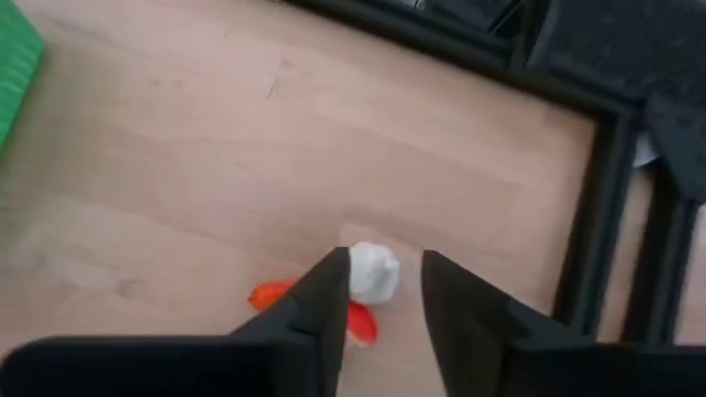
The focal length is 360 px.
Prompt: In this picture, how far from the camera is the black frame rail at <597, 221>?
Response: ~23.6cm

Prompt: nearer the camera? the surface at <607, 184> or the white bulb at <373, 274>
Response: the white bulb at <373, 274>

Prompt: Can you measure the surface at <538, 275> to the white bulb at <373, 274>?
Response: ~12.2cm

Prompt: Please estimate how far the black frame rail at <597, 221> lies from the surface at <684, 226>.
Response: ~6.4cm

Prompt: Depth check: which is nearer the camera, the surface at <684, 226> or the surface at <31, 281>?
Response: the surface at <31, 281>

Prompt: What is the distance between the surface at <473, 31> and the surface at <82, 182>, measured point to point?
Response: ~25.8cm

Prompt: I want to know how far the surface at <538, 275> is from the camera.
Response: ~24.3cm

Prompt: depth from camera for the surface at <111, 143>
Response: ~21.4cm

